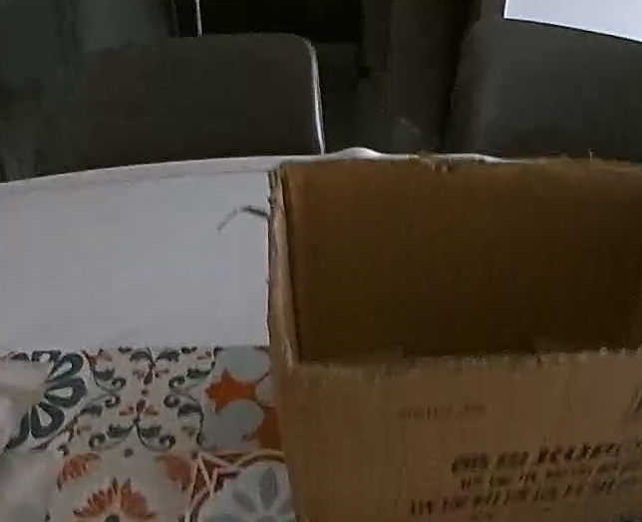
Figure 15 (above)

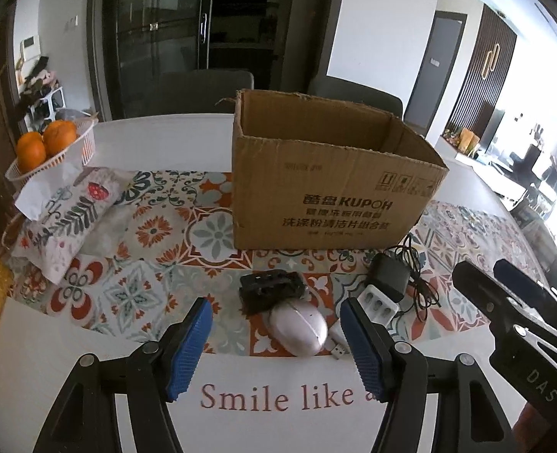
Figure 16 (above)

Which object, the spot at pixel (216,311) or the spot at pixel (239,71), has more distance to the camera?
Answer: the spot at pixel (239,71)
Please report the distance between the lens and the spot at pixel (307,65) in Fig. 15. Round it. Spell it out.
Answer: twenty-seven inches
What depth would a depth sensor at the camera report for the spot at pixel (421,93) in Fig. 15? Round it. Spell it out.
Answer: sixty-six inches
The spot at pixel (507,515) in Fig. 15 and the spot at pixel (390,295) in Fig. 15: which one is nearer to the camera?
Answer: the spot at pixel (507,515) in Fig. 15
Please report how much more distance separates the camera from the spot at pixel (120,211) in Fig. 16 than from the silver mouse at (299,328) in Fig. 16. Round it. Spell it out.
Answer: four inches
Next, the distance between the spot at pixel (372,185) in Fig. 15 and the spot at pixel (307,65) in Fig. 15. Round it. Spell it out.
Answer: sixteen inches
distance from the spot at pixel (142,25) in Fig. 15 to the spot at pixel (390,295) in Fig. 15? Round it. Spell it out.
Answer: fifty-four inches
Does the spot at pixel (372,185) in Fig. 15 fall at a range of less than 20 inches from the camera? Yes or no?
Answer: yes
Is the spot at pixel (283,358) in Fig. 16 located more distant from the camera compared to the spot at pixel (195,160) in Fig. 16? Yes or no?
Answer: no
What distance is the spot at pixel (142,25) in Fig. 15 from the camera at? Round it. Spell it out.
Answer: fifty-eight inches
